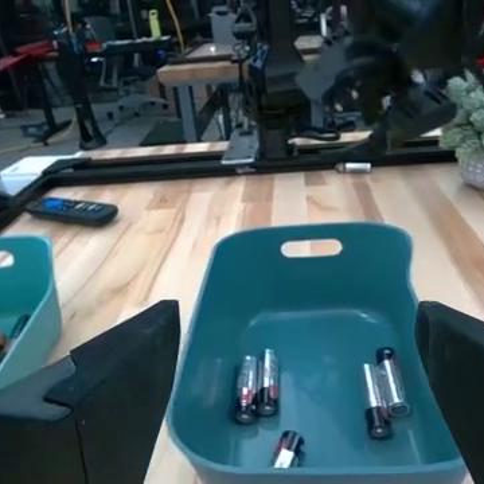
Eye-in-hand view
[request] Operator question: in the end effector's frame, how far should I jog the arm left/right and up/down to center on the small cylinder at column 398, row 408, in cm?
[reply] 7.4 right / 12.9 down
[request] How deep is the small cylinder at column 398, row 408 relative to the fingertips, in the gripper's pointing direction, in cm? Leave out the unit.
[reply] 12.1
